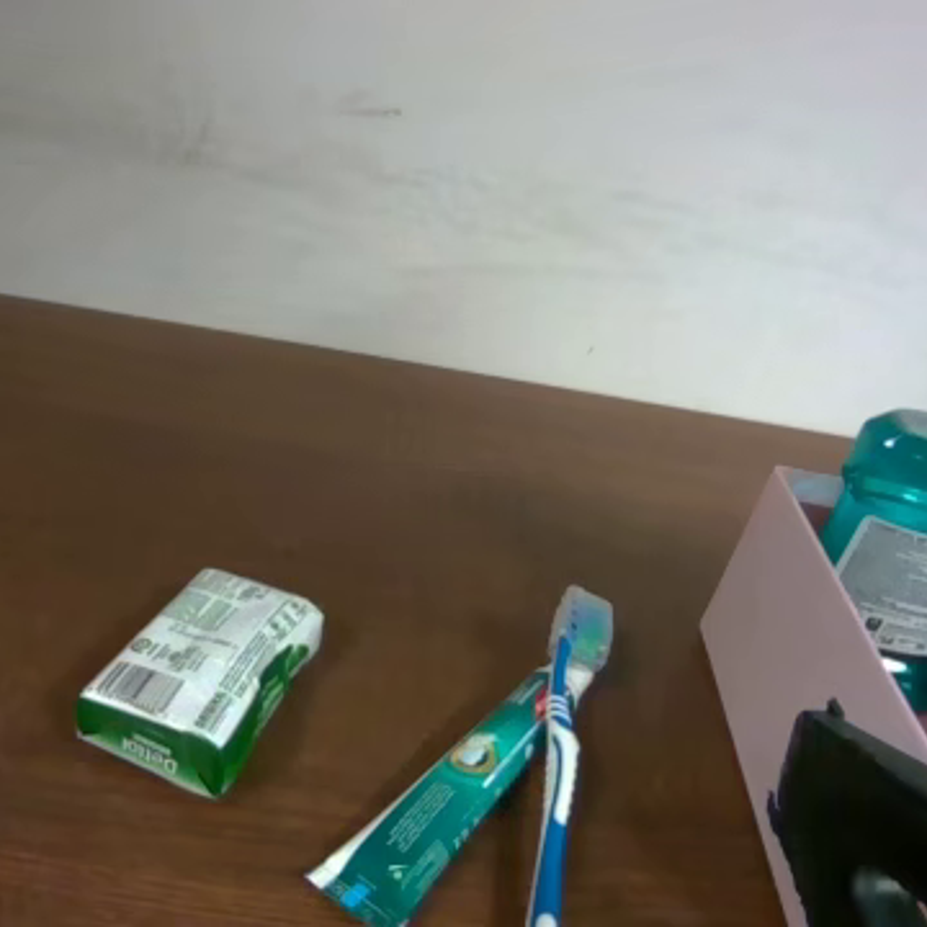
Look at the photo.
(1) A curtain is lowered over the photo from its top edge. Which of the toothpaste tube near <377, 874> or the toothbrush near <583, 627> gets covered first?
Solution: The toothbrush.
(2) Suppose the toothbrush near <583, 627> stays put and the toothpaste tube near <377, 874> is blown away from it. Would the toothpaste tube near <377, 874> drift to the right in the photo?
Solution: No.
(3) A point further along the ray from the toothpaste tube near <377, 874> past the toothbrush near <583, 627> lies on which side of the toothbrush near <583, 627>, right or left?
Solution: Right.
